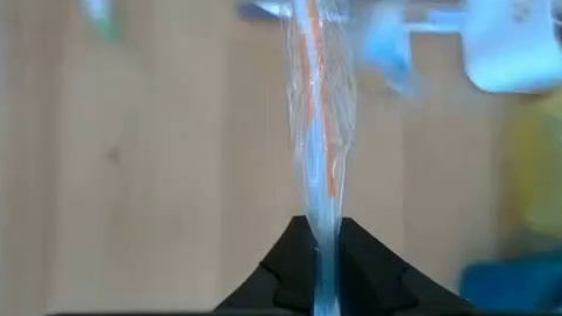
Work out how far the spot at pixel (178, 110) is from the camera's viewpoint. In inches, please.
9.6 inches

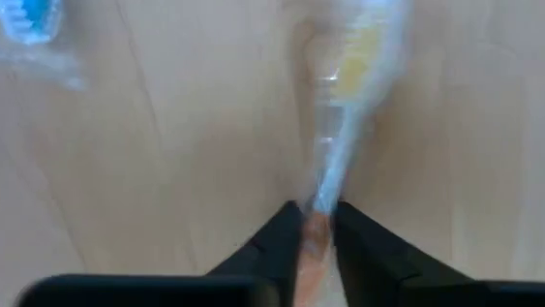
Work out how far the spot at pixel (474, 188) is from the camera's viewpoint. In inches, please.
3.4 inches

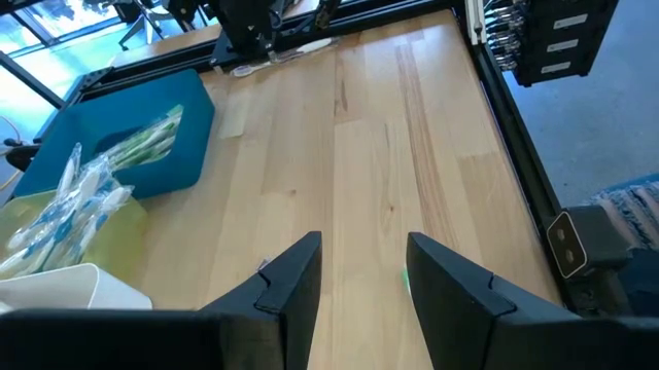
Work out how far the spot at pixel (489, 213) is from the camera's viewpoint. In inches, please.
12.7 inches

